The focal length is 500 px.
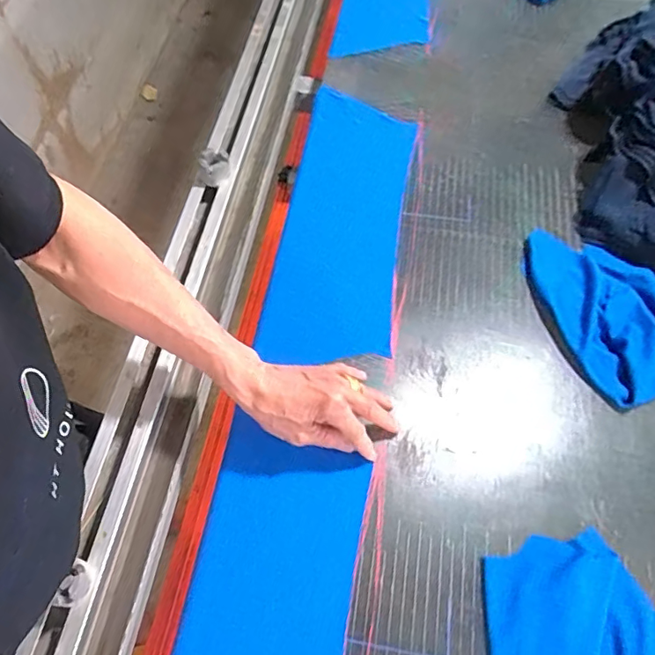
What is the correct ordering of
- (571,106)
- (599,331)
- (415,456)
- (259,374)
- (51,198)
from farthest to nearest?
(571,106), (599,331), (415,456), (259,374), (51,198)

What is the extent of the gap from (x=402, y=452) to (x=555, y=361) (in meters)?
0.19

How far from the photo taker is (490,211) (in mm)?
667

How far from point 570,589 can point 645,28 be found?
25.16 inches

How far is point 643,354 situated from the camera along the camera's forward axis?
556mm

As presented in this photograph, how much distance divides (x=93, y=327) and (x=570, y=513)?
506mm

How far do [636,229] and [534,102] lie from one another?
277 millimetres

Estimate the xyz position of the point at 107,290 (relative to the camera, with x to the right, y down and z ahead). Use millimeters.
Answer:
(-178, -28, 386)

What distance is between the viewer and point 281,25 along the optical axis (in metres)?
0.81

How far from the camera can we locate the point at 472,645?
416 millimetres

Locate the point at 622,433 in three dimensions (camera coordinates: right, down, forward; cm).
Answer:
(28.2, 10.7, 52.6)

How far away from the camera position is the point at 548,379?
1.810 ft

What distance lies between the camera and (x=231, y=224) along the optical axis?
62.0 centimetres

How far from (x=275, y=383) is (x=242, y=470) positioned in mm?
98

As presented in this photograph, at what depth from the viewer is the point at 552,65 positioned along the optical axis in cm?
80.1

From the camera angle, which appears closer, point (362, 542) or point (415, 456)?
point (362, 542)

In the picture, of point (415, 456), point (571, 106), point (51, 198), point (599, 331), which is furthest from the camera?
point (571, 106)

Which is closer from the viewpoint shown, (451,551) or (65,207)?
(65,207)

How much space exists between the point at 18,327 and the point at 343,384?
281mm

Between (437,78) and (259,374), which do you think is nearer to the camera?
(259,374)

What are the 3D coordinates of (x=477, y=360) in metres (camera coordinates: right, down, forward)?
(0.155, 0.039, 0.561)

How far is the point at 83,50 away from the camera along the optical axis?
5.199ft

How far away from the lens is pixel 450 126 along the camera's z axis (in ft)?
2.57
